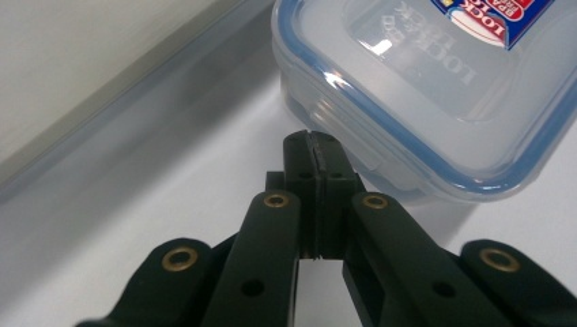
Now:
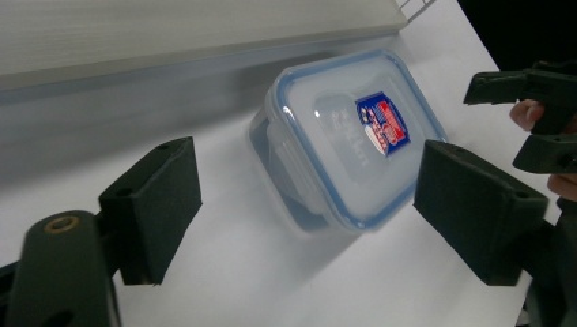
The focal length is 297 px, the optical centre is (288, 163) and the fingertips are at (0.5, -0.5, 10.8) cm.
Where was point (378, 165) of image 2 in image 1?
[497, 69]
